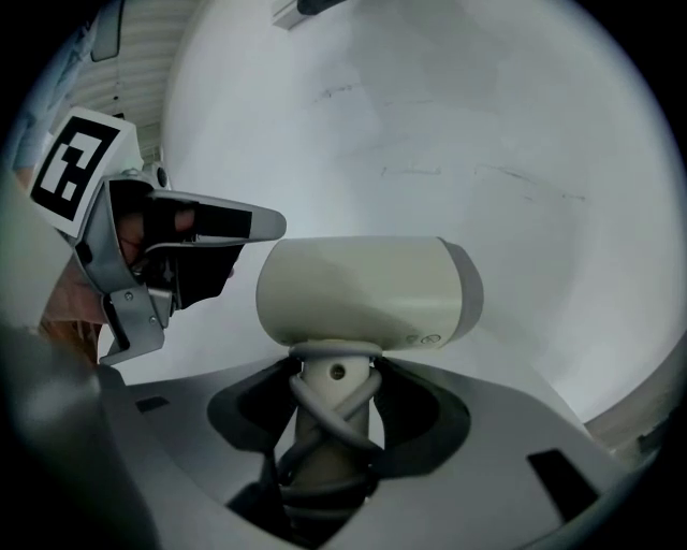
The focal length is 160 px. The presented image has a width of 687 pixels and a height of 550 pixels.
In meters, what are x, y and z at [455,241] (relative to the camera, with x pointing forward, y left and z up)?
(0.212, -0.169, 0.051)

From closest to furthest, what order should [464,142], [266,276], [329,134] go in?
[266,276] < [464,142] < [329,134]

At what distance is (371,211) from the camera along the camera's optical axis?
0.268m

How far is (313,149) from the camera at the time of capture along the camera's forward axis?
262 mm

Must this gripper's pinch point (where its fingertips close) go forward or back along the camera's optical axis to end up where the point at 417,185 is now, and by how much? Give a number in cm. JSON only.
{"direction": "forward", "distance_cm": 9.9}

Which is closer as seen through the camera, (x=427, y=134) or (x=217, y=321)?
(x=427, y=134)

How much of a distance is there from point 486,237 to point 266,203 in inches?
19.10

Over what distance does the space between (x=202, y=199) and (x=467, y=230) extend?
29.2cm

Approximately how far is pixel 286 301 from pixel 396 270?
0.173 feet

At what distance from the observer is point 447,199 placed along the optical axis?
7.55 inches

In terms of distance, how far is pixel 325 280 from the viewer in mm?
72

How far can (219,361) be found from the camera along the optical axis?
312 mm

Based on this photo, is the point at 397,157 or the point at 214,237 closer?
the point at 214,237

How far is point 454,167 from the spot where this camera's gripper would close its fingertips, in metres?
0.255

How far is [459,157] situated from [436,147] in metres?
0.033

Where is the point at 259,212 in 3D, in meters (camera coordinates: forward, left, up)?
(0.110, 0.063, 0.047)

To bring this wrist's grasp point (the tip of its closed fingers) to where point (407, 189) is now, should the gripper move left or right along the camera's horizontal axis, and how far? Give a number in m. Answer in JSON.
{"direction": "right", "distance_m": 0.103}

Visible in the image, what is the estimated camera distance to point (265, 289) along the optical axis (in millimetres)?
75

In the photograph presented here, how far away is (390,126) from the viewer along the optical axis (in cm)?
17.9

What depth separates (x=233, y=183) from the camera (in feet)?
1.204

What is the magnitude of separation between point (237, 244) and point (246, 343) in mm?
295

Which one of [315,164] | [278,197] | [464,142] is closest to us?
[464,142]

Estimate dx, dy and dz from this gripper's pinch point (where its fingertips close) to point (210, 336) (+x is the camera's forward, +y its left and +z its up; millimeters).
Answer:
(206, 309, -95)

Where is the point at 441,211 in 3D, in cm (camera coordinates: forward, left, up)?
(20.4, -14.3, 9.3)

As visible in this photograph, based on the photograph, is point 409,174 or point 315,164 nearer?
point 409,174

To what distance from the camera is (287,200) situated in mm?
369

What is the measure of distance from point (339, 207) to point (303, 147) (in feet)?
0.483
